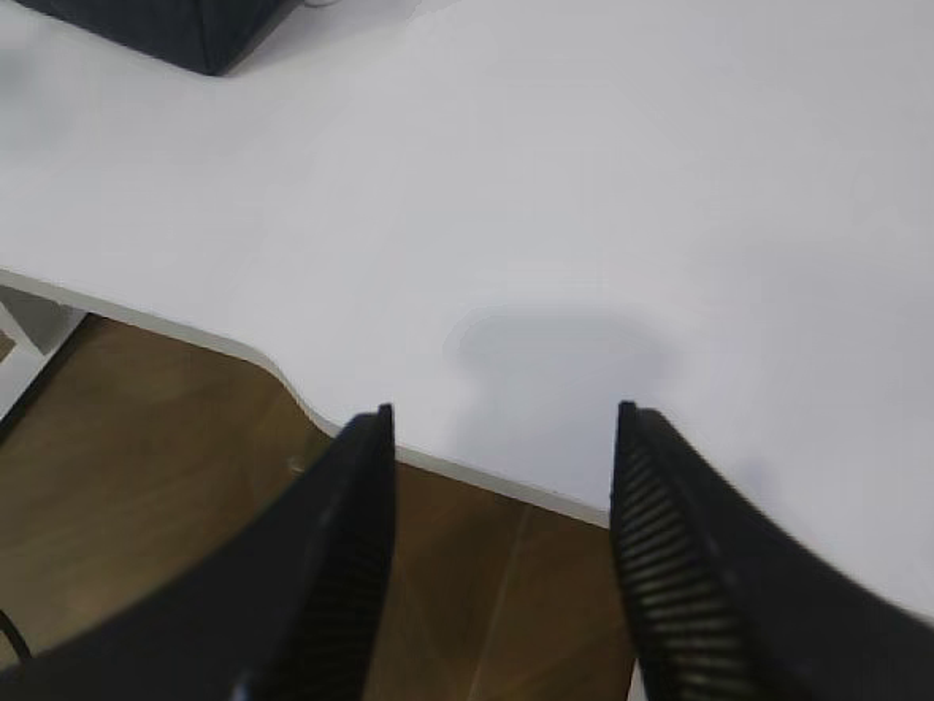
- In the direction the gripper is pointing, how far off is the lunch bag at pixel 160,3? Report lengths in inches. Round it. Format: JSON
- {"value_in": 15}
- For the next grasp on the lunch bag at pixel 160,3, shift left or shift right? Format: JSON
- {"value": "left"}
